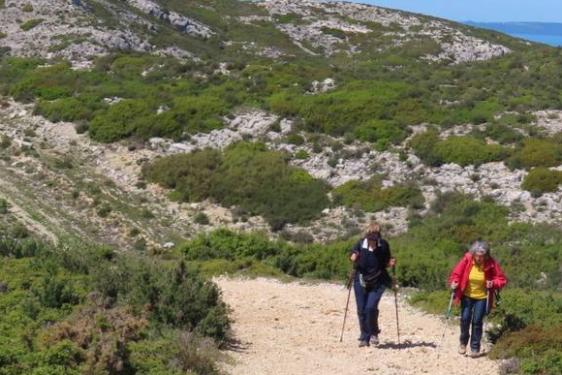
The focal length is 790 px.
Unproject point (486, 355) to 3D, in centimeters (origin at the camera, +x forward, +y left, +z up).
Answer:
(1419, -375, -306)

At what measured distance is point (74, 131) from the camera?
4304cm

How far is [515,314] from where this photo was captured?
1573 cm

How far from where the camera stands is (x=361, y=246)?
15277 millimetres

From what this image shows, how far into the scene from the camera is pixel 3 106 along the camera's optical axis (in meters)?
47.3

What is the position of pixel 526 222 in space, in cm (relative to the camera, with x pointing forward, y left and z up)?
(2951, -927, -132)

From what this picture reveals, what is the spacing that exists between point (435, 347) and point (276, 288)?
718 cm

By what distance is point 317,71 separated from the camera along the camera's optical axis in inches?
2058

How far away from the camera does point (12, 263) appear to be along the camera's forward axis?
18.3 meters

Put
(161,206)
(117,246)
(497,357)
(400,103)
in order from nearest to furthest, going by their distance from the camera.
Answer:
(497,357) → (117,246) → (161,206) → (400,103)

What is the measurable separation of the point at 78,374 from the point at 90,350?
2.41 feet

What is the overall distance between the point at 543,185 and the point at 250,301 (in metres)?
16.6

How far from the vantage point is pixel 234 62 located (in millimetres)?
56584

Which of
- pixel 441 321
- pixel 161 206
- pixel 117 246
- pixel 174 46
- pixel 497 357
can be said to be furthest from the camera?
pixel 174 46

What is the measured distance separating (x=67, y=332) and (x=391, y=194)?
22367mm

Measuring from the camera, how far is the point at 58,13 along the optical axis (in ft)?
244

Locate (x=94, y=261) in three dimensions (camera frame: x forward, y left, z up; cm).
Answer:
(1875, 445, -176)

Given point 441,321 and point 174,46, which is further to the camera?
point 174,46

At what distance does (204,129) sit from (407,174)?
12.1 metres

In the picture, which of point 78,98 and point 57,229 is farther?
point 78,98

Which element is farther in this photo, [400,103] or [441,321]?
[400,103]

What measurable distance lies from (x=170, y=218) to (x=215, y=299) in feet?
55.4

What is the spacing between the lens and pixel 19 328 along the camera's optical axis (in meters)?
12.7
